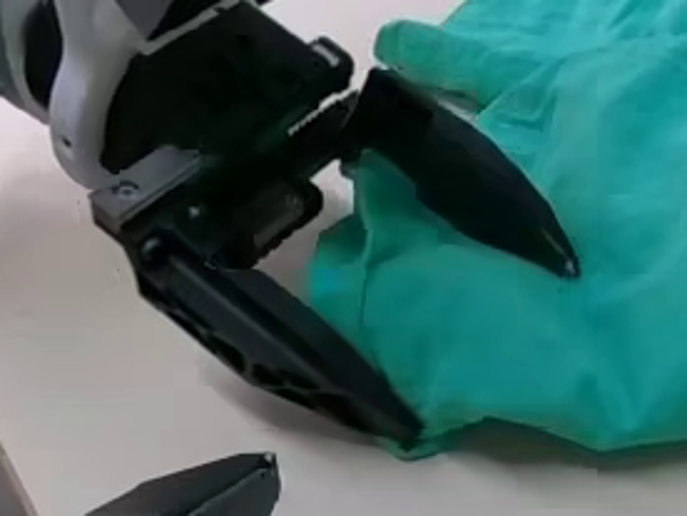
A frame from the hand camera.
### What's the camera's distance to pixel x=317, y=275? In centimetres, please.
25.7 cm, roughly.

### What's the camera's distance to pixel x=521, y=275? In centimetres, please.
24.2 cm, roughly.

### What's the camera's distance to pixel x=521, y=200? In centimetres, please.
24.7 cm, roughly.

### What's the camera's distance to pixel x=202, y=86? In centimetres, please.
24.6 cm, roughly.

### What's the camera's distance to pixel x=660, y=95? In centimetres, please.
28.5 cm, roughly.

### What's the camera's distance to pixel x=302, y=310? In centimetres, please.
23.5 cm, roughly.

